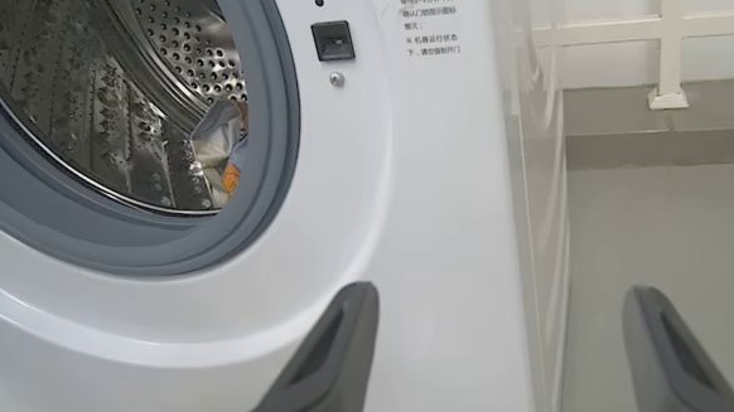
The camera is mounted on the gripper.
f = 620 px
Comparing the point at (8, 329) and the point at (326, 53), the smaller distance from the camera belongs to the point at (326, 53).
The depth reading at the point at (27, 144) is fifty-six centimetres.
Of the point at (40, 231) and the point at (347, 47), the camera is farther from the point at (40, 231).
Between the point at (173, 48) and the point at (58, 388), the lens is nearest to the point at (58, 388).
